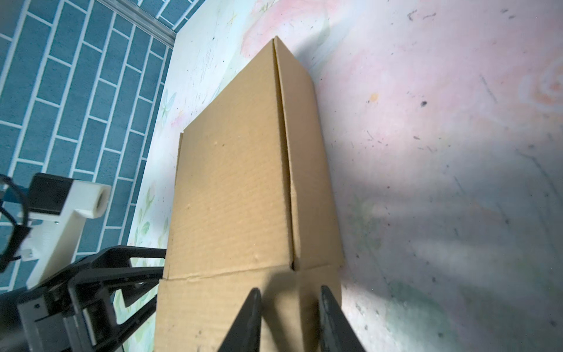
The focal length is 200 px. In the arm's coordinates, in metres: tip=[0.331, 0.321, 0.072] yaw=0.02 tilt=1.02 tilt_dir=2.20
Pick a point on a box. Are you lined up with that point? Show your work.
Box: at (255, 233)
Going straight down, the gripper lands at: (284, 298)
Gap right in the image ≈ -0.015 m
Gap up in the image ≈ 0.028 m
Image right, in the arm's axes = (cos(yaw), sin(yaw)) = (cos(0.02), sin(0.02)) = (1.000, 0.020)
Image up, in the arm's axes = (-sin(yaw), cos(yaw)) = (-0.020, 1.000)
Move = gap right * image right + gap up * image up = -0.015 * (1.000, 0.020) + 0.028 * (-0.020, 1.000) = (-0.016, 0.028) m
Goal = tip + move = (0.331, 0.321) + (-0.016, 0.028) = (0.315, 0.349) m
Distance to move = sqrt((-0.016)^2 + 0.028^2) = 0.032 m
Lined up (within 0.02 m)? 0.032 >= 0.02, so no
